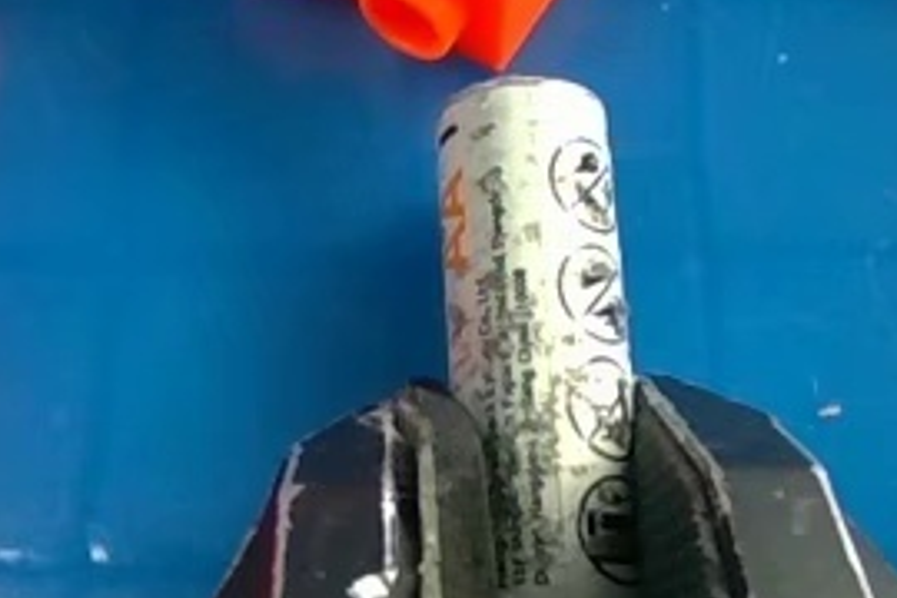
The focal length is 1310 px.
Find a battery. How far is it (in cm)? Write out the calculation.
Position in the image: (533, 287)
Edges: (462, 403), (631, 389)
Size in pixels = √((631 − 462)² + (403 − 389)²) = 170 px
Real size ≈ 1.2 cm
Distance = focal length × real size ÷ size in pixels = 1310 × 1.2 ÷ 170 = 9.2 cm
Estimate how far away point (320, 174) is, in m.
0.12
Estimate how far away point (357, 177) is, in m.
0.12
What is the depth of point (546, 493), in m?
0.09
